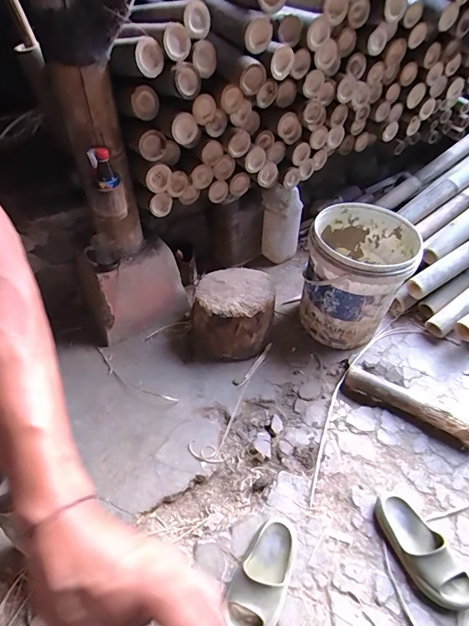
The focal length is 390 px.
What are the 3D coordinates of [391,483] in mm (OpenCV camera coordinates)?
(396, 430, 977)

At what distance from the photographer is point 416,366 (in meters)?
1.22

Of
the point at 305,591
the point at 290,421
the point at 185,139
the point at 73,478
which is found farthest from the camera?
the point at 290,421

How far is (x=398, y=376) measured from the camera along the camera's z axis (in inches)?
47.11

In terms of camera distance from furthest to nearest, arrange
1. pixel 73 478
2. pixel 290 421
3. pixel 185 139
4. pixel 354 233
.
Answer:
pixel 354 233, pixel 290 421, pixel 185 139, pixel 73 478

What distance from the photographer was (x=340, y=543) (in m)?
0.88

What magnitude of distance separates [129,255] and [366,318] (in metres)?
0.73

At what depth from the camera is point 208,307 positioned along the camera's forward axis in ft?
3.68

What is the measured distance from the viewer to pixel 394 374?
1.20m

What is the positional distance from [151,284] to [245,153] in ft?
1.59

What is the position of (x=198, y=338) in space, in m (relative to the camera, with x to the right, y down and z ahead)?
(-0.117, 0.083, 1.250)

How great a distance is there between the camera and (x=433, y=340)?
1.31m

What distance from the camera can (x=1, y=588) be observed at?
0.81 metres

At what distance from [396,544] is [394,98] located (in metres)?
1.32

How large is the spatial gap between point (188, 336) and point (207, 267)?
0.34 metres

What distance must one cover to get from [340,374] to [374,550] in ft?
1.59

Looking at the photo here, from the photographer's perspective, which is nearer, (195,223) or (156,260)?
(156,260)

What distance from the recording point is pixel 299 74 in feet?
3.24

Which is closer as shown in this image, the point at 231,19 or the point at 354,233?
the point at 231,19

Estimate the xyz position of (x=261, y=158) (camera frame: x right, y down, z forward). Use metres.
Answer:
(0.076, -0.442, 1.105)

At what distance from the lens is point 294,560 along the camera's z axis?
2.807 ft

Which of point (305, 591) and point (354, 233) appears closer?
point (305, 591)

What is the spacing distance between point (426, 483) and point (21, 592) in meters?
0.97
